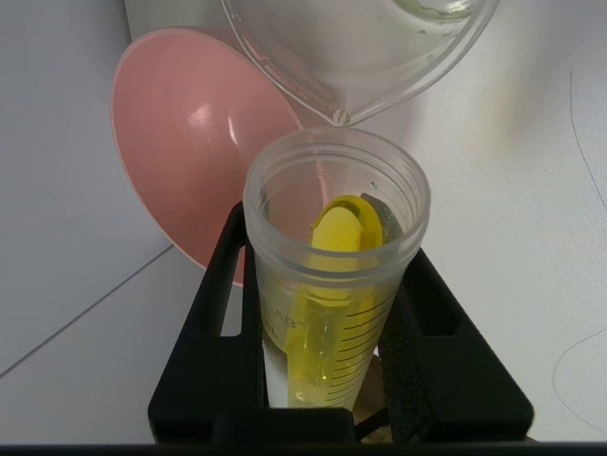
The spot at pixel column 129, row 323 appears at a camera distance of 42.1 centimeters.
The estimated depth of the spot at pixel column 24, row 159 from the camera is 25.9 centimeters.
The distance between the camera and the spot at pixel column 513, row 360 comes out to 27.4 centimeters.
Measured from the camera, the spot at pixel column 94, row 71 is 28.0 centimeters away.
